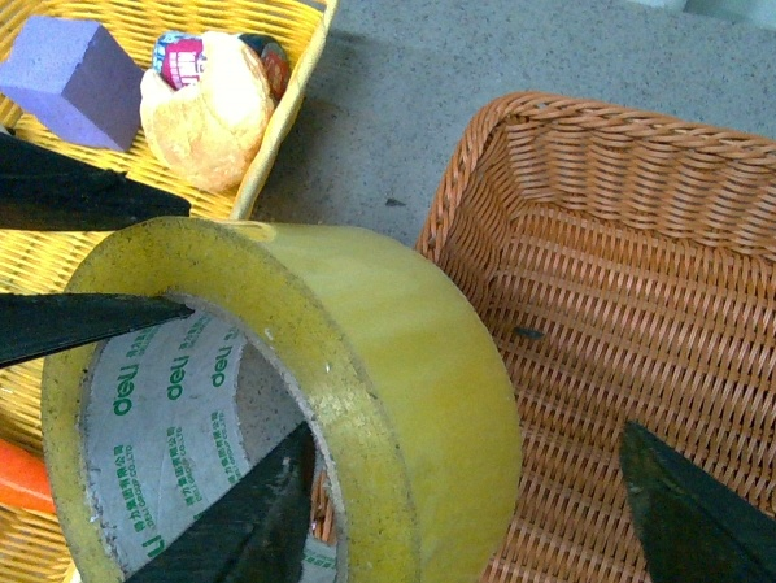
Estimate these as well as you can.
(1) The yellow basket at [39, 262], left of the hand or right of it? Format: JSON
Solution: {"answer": "left"}
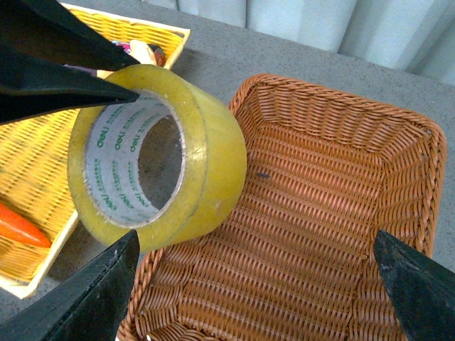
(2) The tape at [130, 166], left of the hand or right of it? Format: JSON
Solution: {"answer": "left"}
